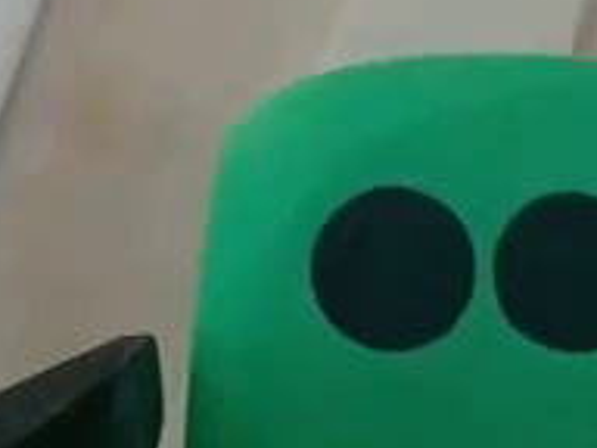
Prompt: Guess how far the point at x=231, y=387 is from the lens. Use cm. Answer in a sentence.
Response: The point at x=231, y=387 sits 10.6 cm from the camera.

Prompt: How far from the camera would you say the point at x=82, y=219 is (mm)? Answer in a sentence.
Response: From the viewpoint of this photo, the point at x=82, y=219 is 197 mm away.

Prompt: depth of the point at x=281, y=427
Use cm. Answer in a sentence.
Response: The point at x=281, y=427 lies at roughly 10.4 cm from the camera.

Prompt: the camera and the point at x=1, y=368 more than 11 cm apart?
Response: yes

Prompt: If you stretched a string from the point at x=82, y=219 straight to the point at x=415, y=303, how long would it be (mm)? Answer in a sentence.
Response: In the real scene, the point at x=82, y=219 and the point at x=415, y=303 are separated by 107 mm, point to point.

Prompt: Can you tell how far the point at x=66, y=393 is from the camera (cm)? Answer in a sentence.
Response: The camera sees the point at x=66, y=393 at a depth of 9.2 cm.

